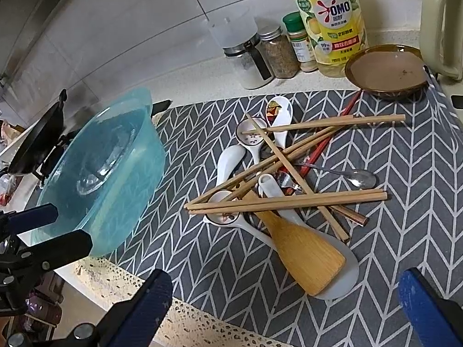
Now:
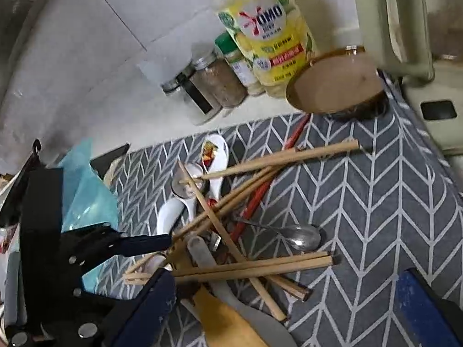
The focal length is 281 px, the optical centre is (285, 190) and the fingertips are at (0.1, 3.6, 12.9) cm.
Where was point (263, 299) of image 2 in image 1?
[329, 223]
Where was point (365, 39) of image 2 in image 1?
[422, 43]
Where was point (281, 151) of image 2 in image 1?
[338, 117]
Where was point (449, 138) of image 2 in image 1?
out of view
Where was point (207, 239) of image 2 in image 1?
[275, 177]
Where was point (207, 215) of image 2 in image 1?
[277, 157]
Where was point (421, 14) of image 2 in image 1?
[462, 33]
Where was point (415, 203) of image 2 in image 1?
[444, 164]
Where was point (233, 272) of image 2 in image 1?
[302, 202]
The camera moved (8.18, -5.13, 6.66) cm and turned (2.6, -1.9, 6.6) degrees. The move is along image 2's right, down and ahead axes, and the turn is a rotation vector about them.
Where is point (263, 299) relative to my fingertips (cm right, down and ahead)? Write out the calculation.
Match in image 1: (329, 223)
Lens distortion: small
Corrected for the turn = (329, 223) rotated by (-2.6, 1.9, -6.6) degrees = (343, 230)
Disparity in x = 343 - 263 = 80 px
Pixels from centre = 343 - 285 = 58 px
Depth = (focal length * move right - pixels from centre * move ahead) / disparity = (281 * 8.18 - 58 * 6.66) / 80 = (2298.58 - 386.28) / 80 = 1912.3 / 80 = 23.9 cm
Right of the camera: about -2.0 cm
Down from the camera: about 9.7 cm
From the fingertips = (right, down, depth) - fingertips = (-2.0, 9.7, 23.9) - (0.1, 3.6, 12.9) = (-2.1, 6.1, 11.0) cm
Between the fingers? no
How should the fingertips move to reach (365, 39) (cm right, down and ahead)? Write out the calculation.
Match in image 1: (422, 43)
Lens distortion: too large to triangulate
Depth by eye: about 20.0 cm
Right of the camera: about 6.6 cm
Down from the camera: about -12.5 cm
From the fingertips = (right, down, depth) - fingertips = (6.6, -12.5, 20.0) - (0.1, 3.6, 12.9) = (6.5, -16.1, 7.1) cm
Between the fingers? no
